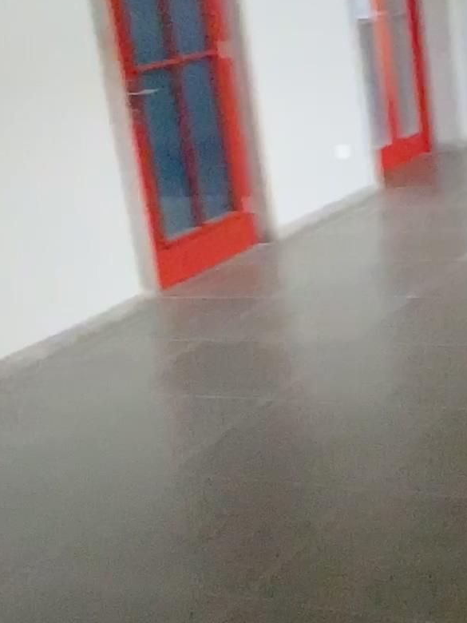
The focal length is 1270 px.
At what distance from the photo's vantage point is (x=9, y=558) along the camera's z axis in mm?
3515

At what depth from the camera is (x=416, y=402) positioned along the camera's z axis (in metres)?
4.25

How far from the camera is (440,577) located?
3.03 meters

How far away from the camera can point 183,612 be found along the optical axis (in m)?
3.04

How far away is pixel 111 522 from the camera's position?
12.0ft
